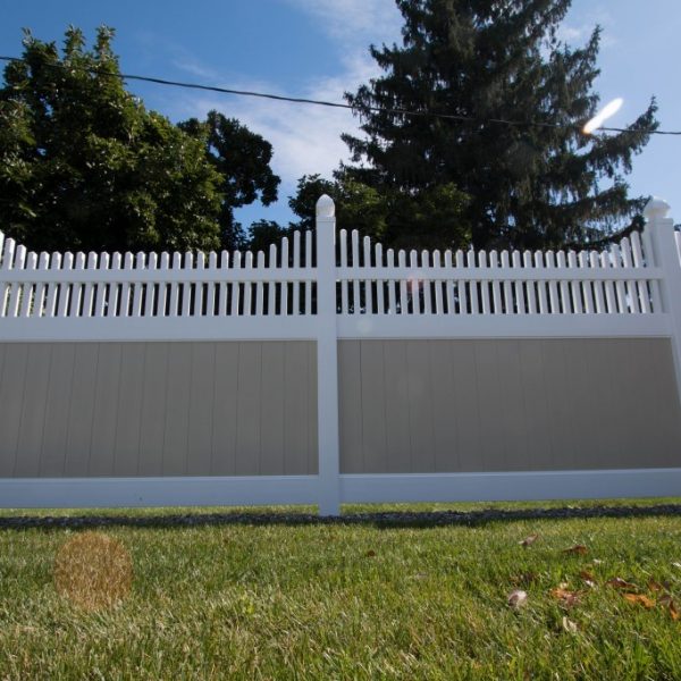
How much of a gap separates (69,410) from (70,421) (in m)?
0.12

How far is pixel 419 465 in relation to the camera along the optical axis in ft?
17.8

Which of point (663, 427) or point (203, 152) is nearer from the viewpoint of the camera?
point (663, 427)

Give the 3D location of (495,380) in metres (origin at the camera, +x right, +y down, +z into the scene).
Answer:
(1.62, 0.42, 5.64)

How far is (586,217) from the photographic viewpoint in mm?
16922

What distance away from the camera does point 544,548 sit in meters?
3.06

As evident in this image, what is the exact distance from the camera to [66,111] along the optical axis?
1085 cm

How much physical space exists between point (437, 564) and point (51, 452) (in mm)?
4275

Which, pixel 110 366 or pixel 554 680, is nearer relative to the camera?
pixel 554 680

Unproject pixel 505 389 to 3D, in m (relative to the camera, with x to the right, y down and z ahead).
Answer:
(1.73, 0.52, 5.63)

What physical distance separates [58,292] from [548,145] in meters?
15.5

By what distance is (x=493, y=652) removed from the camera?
1.54 m

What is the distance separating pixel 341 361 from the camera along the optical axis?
18.4 ft

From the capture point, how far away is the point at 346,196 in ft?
42.7

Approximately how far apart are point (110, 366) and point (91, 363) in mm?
202

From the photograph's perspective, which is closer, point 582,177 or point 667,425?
point 667,425

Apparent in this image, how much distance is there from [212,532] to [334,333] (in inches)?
92.9

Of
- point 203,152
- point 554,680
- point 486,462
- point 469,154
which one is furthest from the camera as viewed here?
point 469,154

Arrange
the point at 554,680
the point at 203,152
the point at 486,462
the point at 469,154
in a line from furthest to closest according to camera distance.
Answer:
1. the point at 469,154
2. the point at 203,152
3. the point at 486,462
4. the point at 554,680

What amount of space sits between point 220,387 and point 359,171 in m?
13.3

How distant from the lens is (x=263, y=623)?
185 centimetres

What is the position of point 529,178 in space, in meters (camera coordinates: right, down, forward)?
(5.86, -5.01, 16.69)

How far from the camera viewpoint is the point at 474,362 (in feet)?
18.6
